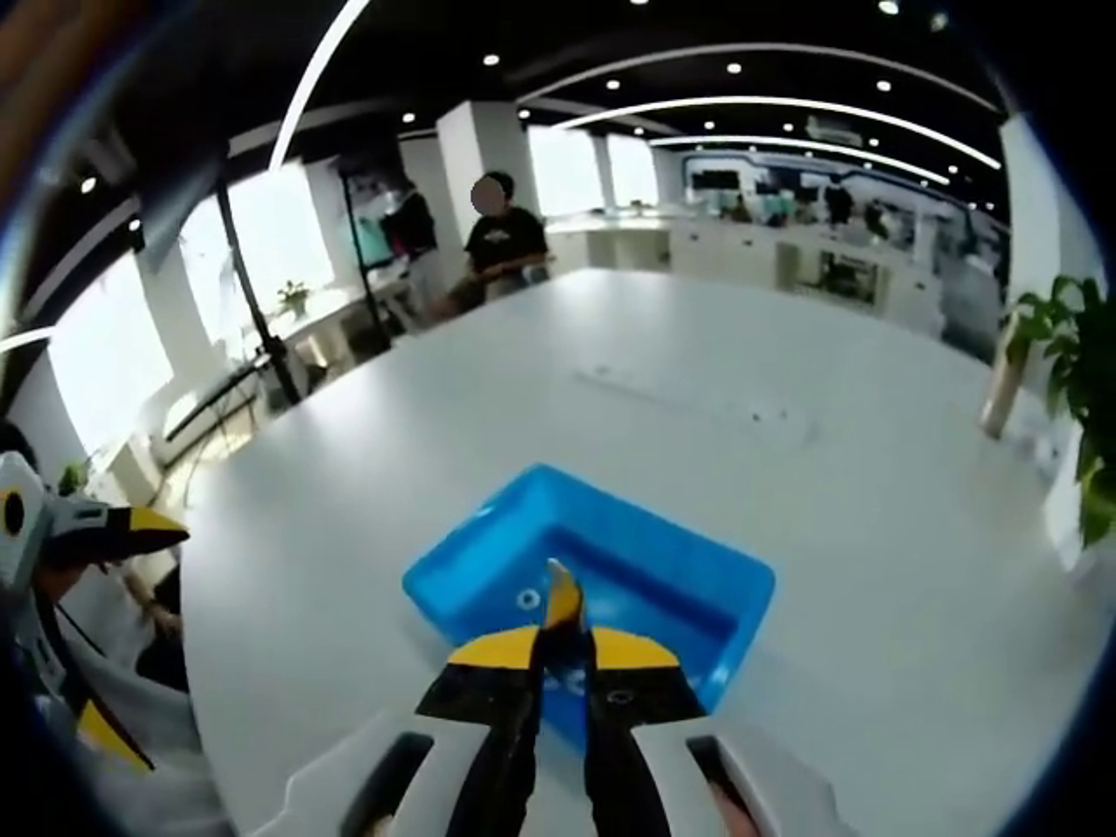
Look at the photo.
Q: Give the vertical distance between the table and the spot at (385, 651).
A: 0.0 cm
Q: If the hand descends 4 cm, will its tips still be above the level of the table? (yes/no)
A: yes
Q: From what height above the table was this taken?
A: 21.4 cm
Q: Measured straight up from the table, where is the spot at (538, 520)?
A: 1.7 cm
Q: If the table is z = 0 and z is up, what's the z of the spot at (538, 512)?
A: 2.3 cm
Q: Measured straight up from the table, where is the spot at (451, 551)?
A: 4.6 cm
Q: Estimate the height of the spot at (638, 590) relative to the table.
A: 0.0 cm
